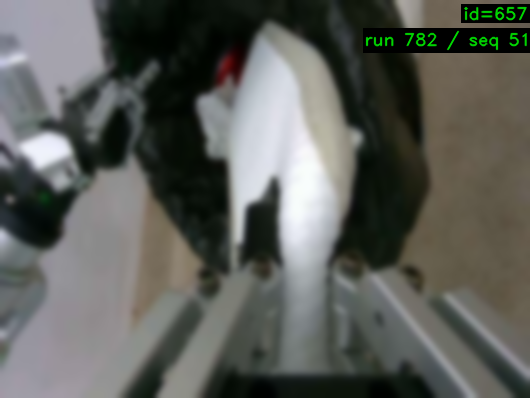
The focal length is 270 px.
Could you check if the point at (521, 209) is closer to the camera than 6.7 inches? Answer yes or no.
No.
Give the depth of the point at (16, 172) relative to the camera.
Approx. 8.4 inches.
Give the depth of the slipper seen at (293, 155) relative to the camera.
Approx. 4.3 inches.
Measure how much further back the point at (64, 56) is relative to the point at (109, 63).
Approx. 14.8 inches.
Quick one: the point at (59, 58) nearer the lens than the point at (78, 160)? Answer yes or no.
No.
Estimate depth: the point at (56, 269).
Approx. 25.8 inches.
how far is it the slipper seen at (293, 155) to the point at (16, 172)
Approx. 9.3 inches.
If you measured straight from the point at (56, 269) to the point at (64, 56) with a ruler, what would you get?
Approx. 15.0 inches.
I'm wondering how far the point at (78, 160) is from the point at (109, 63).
Approx. 2.8 inches.
